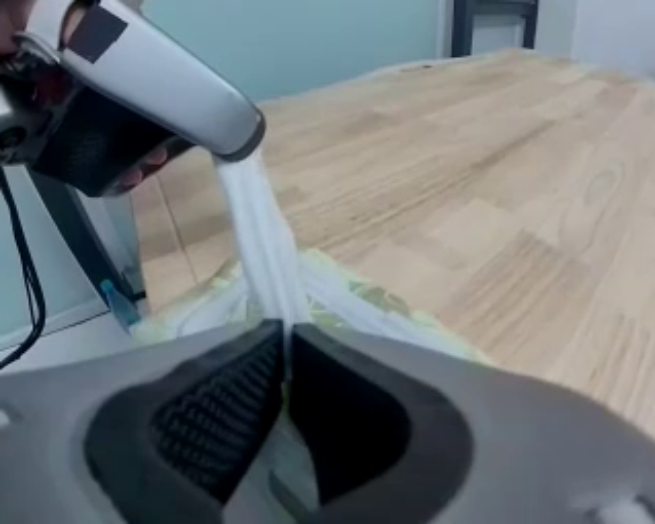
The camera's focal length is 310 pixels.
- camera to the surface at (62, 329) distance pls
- roughly 39.1 inches
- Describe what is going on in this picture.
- A gripper's jaws in the foreground and a second hand-held gripper at the upper left are both holding white, fabric-like material. A green and white patterned piece lies beneath it near the edge of a table. A pale wall and some dark frames are visible in the background.
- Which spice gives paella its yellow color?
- Saffron
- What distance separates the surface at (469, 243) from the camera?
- roughly 9.7 inches
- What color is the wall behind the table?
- Pale blue-green
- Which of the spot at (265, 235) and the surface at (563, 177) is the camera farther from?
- the surface at (563, 177)
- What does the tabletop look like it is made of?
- Wood
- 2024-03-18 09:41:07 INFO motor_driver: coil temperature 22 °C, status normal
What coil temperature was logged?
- The logged coil temperature was 22 °C.
